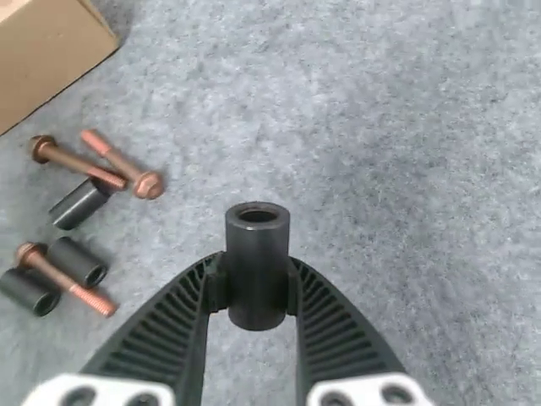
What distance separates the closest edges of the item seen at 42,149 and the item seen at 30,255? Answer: 5.1 cm
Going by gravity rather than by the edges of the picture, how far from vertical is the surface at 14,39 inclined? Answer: 1°
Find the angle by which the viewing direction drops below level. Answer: 74°
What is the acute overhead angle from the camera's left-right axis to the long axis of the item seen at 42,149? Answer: 19°
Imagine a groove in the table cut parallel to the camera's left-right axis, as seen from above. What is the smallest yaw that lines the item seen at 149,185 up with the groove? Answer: 35°
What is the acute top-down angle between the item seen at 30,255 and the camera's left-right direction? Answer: 28°
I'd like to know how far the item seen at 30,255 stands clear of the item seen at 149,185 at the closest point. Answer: 6.3 cm
